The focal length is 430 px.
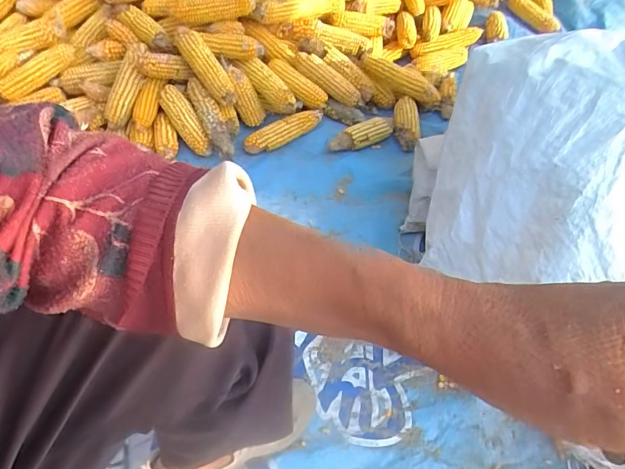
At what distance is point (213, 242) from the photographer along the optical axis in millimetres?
159

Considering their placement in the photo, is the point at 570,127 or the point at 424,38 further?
the point at 424,38

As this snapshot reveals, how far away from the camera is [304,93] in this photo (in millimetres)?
889

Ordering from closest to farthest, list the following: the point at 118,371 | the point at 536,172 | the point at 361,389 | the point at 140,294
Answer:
1. the point at 140,294
2. the point at 118,371
3. the point at 536,172
4. the point at 361,389

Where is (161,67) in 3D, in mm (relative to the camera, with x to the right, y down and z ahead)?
(-279, -309, 798)

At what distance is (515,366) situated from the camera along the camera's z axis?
0.14 m

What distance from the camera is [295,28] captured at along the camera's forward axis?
93.5 centimetres

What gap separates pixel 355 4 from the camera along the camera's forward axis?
1.02 m

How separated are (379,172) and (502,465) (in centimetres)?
52.1

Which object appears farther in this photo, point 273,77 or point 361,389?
point 273,77

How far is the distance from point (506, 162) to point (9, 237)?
1.644ft

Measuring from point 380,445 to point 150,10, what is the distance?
0.90 m

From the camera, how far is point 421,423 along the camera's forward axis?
0.61m

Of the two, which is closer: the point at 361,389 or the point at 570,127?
the point at 570,127

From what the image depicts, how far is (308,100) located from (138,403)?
760 millimetres

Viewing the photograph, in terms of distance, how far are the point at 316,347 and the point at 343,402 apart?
87 mm

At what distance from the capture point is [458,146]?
0.60 meters

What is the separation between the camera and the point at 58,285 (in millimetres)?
190

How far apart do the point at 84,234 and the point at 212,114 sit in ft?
2.21

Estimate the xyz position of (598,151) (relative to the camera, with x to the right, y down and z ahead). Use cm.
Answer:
(30.7, -8.9, 46.4)

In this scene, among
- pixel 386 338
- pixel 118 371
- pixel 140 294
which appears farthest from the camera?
pixel 118 371

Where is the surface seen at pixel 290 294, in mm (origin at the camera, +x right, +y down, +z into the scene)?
(-8, 21, 154)

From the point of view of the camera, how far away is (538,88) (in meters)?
0.52
